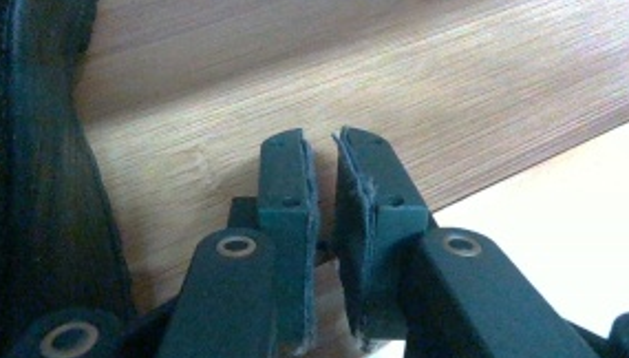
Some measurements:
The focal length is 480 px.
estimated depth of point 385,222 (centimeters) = 7.4
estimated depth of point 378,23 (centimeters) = 14.2
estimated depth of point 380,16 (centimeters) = 14.4
